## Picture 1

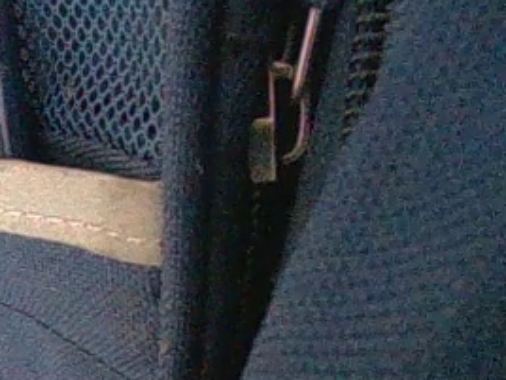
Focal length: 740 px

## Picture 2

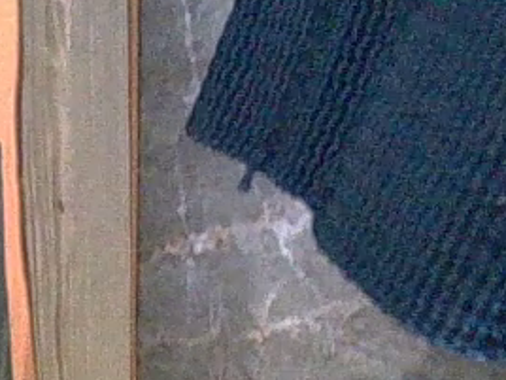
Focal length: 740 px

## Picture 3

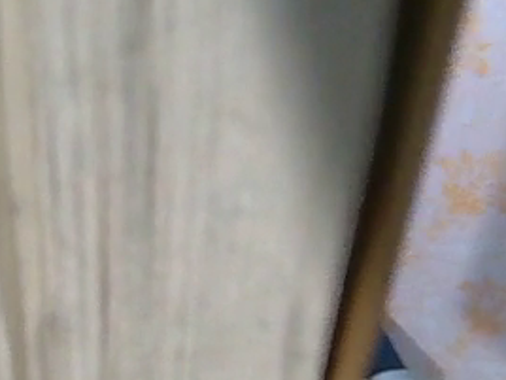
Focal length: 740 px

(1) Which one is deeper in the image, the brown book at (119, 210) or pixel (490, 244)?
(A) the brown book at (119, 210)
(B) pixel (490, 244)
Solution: (B)
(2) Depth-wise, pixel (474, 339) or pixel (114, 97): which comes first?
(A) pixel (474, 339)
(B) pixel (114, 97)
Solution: (B)
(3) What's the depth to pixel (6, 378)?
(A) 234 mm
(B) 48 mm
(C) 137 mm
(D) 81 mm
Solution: (B)
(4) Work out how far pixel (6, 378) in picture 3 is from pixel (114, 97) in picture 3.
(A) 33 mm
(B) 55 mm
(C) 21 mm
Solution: (C)
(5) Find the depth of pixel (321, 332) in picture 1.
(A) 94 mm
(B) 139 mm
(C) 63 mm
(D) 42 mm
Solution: (C)
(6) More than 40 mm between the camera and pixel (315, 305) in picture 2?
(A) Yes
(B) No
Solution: (A)
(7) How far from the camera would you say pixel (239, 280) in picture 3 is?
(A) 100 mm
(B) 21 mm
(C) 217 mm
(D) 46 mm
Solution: (D)
